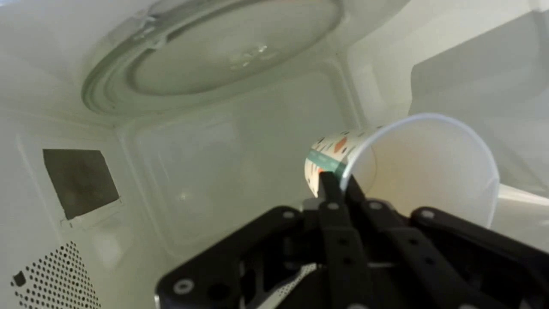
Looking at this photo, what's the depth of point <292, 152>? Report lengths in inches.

18.2

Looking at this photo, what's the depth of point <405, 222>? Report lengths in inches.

4.7

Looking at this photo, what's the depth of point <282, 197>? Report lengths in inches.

18.0

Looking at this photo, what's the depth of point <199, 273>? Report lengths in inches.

3.5

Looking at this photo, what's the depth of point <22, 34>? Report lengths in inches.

5.7

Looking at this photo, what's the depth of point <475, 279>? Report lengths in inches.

4.1

